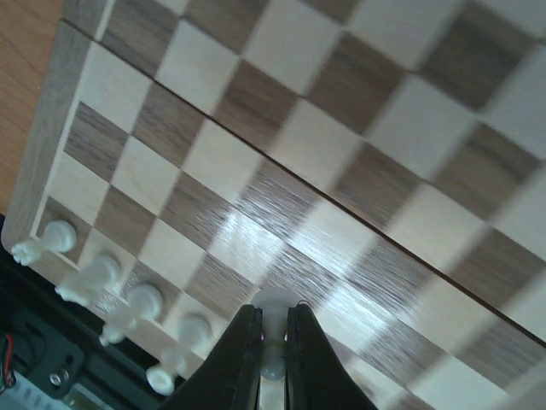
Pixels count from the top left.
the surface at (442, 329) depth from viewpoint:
5.9 in
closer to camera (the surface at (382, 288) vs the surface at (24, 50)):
the surface at (382, 288)
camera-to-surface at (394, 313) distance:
6.1 in
